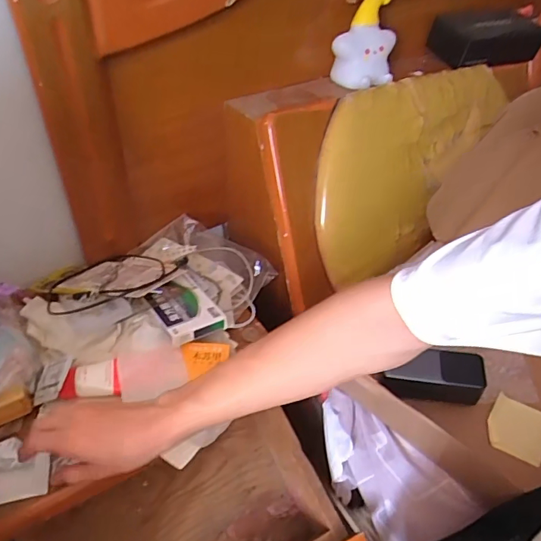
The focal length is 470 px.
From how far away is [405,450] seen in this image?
0.602 m

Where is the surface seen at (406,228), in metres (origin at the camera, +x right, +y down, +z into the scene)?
(0.224, -0.068, 0.781)

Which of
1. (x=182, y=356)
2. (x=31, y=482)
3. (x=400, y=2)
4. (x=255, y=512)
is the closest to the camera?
(x=31, y=482)

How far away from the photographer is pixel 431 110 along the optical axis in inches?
30.84

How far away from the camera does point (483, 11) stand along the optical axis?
3.141 ft

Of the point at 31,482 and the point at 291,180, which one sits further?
the point at 291,180

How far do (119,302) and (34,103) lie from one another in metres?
0.275

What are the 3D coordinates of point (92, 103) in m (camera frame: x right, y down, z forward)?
(-0.238, -0.222, 0.631)

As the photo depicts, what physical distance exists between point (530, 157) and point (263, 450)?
634mm

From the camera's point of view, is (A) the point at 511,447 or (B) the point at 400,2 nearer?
(A) the point at 511,447

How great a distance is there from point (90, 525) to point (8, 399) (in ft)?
0.669

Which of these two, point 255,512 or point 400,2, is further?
point 400,2

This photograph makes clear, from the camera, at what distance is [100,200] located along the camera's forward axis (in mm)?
720

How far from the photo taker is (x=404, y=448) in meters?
0.603

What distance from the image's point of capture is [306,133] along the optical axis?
0.689 metres

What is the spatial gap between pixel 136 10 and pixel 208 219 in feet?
1.182

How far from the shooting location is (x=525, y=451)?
23.13 inches

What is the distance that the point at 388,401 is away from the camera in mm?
570

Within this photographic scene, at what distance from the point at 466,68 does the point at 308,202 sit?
1.293ft

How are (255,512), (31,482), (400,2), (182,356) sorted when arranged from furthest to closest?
1. (400,2)
2. (255,512)
3. (182,356)
4. (31,482)

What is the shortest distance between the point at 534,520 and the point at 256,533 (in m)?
0.346

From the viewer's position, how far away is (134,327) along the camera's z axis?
1.972 feet

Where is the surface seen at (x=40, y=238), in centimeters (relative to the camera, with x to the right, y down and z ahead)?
(-35.8, -4.8, 72.0)
